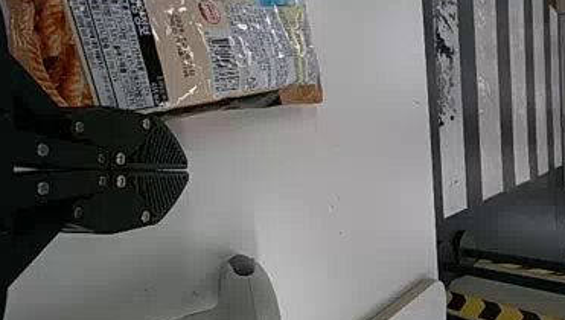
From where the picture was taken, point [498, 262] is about 2.26 m away.
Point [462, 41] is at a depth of 2.45 m.
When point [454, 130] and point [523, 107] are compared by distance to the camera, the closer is point [454, 130].
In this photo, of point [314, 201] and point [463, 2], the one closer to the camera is point [314, 201].
